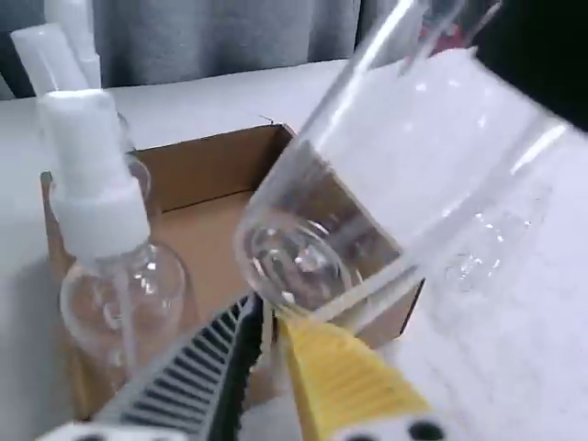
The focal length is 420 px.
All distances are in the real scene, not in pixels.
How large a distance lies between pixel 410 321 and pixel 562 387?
3.12 inches

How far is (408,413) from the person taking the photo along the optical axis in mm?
85

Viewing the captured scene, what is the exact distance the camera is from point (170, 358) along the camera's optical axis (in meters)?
0.098

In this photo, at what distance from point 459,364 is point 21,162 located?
11.57 inches

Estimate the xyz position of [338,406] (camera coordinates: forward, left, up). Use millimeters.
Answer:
(88, -11, -40)

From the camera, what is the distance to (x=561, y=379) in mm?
208

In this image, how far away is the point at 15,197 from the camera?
25.7 centimetres

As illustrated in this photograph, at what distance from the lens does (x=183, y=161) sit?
0.845ft

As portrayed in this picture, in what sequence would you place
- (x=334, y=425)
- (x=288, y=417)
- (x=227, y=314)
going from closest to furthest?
(x=334, y=425) → (x=227, y=314) → (x=288, y=417)

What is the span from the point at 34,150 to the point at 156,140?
0.278 feet

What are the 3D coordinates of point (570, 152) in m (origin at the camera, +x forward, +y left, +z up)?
(0.332, -0.227, 0.052)

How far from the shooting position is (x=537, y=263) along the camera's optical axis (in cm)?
25.3

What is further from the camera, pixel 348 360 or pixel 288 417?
pixel 288 417

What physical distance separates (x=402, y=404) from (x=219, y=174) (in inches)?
8.08

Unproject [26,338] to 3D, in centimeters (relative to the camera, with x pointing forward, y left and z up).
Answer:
(19.6, 12.1, -5.7)

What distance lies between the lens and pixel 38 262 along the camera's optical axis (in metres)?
0.224

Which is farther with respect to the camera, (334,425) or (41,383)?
(41,383)

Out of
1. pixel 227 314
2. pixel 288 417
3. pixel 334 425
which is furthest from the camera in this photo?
pixel 288 417

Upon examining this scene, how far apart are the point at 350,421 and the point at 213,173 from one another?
205mm

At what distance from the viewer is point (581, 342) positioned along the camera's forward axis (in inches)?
8.78

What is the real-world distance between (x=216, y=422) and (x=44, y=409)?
13.3 cm

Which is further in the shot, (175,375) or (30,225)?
(30,225)

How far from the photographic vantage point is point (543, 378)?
208mm
